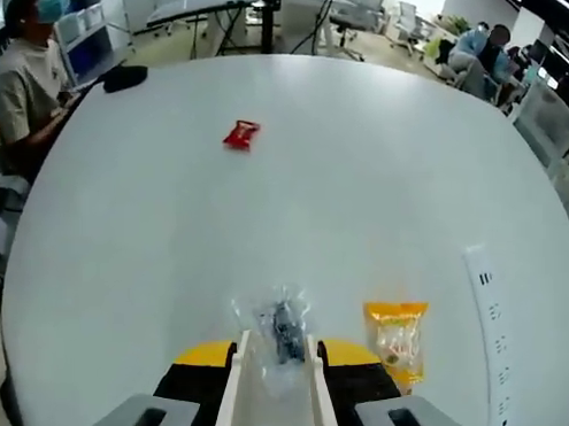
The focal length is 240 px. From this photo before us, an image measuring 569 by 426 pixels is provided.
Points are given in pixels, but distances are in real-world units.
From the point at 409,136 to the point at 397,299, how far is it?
0.25m

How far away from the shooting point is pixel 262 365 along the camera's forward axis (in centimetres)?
15.3

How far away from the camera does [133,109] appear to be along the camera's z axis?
303mm

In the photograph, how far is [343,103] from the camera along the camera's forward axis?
33.9cm

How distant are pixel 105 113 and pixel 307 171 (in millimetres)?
351

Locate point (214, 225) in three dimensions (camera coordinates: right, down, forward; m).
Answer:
(-0.062, 0.011, 0.211)

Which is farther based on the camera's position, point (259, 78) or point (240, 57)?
point (240, 57)

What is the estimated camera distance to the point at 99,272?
6.80 inches

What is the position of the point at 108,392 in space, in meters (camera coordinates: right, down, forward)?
(-0.145, 0.145, 0.118)

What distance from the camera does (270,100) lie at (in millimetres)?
323

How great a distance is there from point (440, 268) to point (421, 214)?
0.211 feet

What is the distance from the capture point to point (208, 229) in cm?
20.8

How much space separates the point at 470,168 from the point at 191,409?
43.7cm

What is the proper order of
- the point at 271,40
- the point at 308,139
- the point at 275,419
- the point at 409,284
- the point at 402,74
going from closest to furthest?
the point at 275,419
the point at 409,284
the point at 308,139
the point at 402,74
the point at 271,40

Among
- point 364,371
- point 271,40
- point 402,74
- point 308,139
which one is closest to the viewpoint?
point 364,371

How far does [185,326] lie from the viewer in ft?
0.53

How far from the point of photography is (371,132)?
307mm

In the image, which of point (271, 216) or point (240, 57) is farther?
point (240, 57)

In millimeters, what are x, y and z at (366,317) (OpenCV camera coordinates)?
(68, 85, 179)

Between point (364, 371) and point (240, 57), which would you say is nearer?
point (364, 371)

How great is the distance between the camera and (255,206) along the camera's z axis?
22.6cm

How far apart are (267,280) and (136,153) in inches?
8.68

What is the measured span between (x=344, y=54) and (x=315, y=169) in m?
2.56
